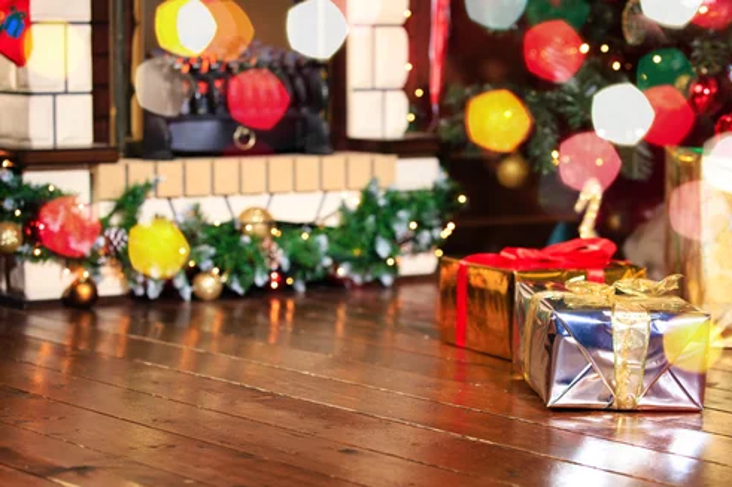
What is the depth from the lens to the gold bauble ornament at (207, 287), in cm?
436.7
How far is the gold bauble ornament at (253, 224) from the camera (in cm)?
450.8
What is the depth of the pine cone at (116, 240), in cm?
431.2
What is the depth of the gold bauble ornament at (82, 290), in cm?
415.6
